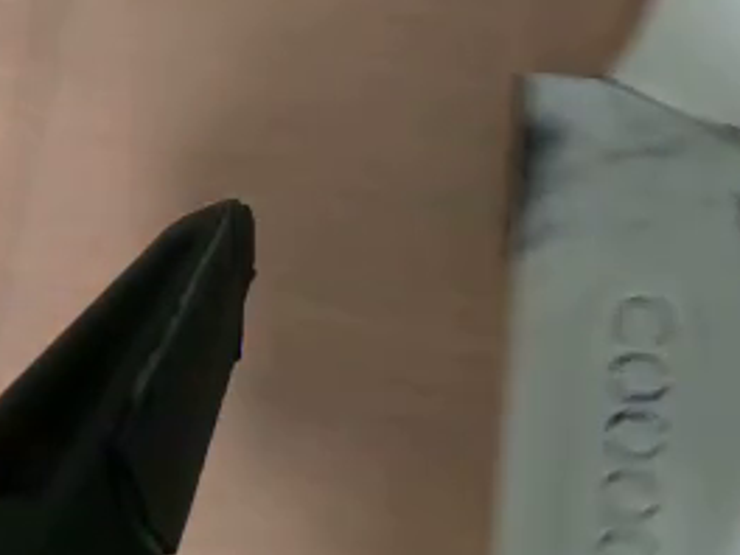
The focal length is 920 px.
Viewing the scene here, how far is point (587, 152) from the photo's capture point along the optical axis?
0.499 ft

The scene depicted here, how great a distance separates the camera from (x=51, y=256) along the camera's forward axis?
0.18 m

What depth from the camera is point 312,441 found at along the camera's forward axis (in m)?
0.17

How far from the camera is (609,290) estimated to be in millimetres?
148

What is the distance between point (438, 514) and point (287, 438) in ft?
0.10

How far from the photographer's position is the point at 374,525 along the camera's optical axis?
170 millimetres

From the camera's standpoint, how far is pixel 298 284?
0.18 metres

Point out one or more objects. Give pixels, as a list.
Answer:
- knife (646,360)

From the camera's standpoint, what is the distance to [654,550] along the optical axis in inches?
5.74

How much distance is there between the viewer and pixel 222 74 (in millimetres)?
185

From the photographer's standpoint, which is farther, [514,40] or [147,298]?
[514,40]

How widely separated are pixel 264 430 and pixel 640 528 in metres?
0.07

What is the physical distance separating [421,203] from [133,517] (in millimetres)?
95

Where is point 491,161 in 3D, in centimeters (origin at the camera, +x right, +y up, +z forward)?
(2.4, 2.2, 17.5)

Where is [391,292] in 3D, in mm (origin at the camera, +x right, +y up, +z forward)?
(4, -3, 175)

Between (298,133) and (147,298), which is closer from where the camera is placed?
(147,298)

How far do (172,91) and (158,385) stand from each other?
0.330 feet
